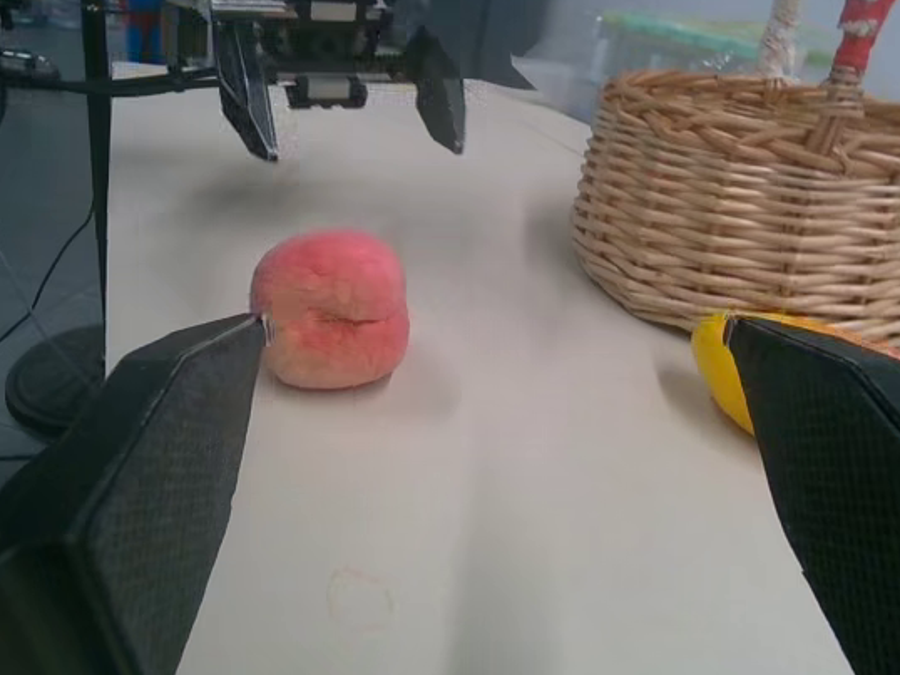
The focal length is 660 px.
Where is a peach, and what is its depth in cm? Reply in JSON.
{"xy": [332, 310], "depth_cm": 23.4}
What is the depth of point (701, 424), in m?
0.263
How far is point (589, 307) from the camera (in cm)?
34.4
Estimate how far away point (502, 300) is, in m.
0.340
